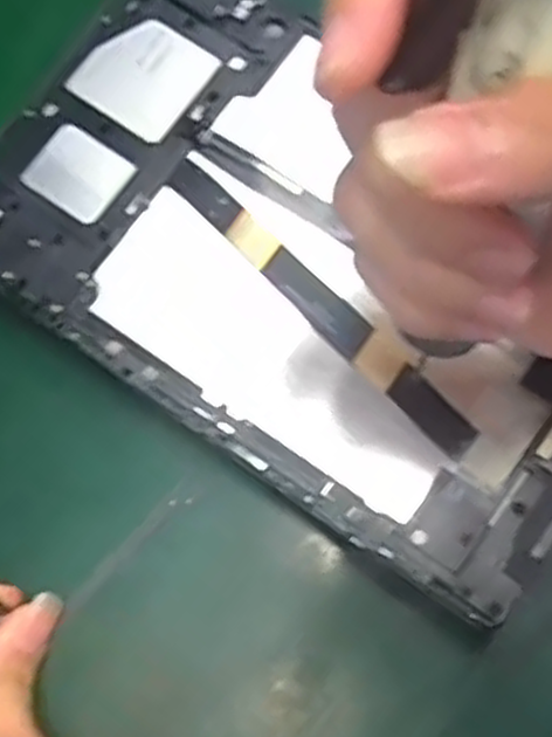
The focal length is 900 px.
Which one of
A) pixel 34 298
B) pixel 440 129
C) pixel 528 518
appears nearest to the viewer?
pixel 440 129

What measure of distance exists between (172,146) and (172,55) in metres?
0.038

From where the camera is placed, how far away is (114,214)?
0.328 metres

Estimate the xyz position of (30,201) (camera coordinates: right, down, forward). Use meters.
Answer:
(-0.087, -0.059, 0.333)

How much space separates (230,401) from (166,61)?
13.3cm

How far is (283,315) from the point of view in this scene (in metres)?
0.315

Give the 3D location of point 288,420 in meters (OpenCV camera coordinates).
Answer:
(0.004, 0.018, 0.303)

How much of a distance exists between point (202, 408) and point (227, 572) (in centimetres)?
6.8

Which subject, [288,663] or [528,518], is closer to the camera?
[528,518]

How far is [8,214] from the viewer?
33.2 centimetres

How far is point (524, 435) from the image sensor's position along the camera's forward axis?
0.295 meters

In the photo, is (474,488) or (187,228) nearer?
(474,488)

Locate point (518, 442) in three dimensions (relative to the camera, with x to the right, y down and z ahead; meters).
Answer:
(0.081, 0.025, 0.295)

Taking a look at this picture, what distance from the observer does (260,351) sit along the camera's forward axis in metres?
0.310

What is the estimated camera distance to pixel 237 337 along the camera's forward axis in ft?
1.026

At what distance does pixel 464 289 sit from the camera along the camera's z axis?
0.674ft

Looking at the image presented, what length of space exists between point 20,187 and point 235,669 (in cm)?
19.1

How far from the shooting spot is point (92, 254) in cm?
32.3

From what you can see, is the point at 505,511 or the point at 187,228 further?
the point at 187,228

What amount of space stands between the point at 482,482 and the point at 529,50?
157mm

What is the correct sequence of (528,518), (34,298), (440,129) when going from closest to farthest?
(440,129) < (528,518) < (34,298)

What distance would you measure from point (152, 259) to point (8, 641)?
0.140 metres

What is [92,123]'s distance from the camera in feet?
1.122
